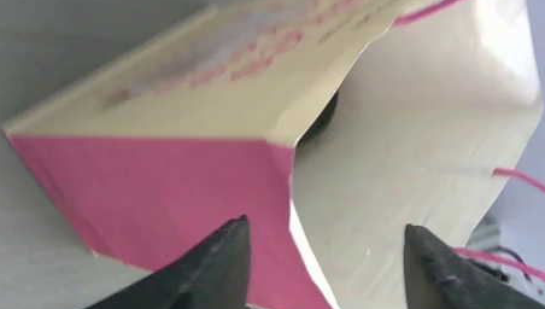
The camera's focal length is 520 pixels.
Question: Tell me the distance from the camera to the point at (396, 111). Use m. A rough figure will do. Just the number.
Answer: 0.40

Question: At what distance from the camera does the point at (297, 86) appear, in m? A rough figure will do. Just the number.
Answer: 0.20

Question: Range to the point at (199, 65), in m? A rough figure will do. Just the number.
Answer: 0.30

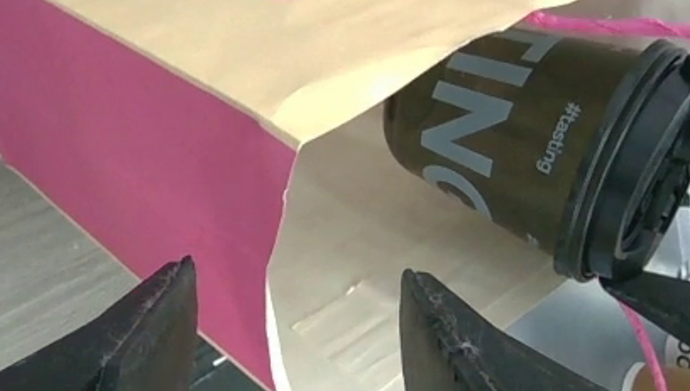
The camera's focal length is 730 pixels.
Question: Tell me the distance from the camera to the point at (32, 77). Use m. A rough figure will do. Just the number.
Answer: 0.25

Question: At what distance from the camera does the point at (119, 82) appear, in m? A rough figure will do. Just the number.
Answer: 0.20

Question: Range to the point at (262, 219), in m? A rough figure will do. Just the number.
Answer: 0.17

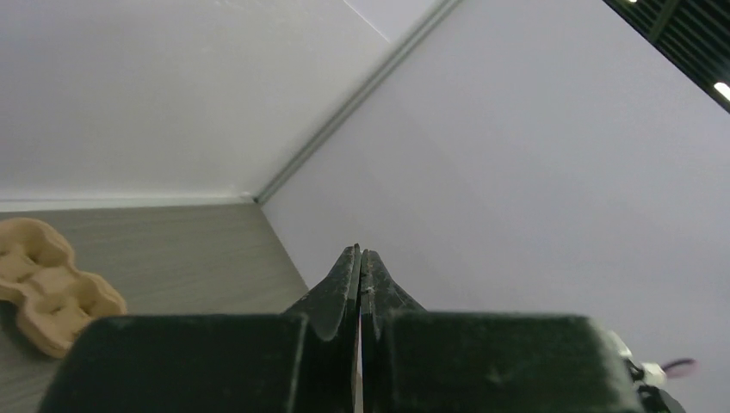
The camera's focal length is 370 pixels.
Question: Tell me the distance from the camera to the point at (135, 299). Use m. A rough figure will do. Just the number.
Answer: 0.66

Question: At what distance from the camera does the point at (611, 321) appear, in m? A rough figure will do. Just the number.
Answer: 0.73

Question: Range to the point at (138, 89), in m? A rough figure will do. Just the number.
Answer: 0.60

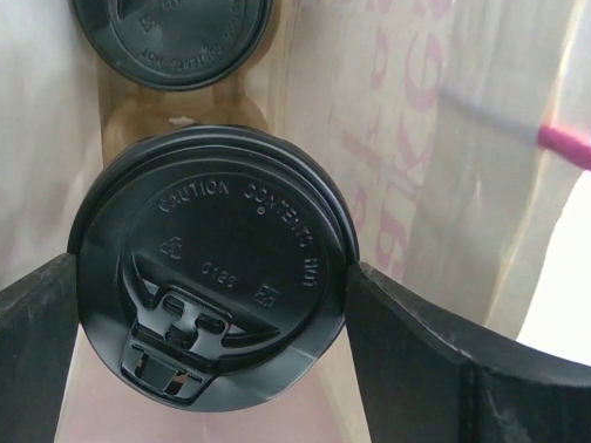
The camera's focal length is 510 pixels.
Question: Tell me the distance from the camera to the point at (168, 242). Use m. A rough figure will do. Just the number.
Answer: 0.14

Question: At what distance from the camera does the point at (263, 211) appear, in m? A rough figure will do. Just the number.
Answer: 0.14

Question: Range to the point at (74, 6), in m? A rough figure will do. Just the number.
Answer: 0.19

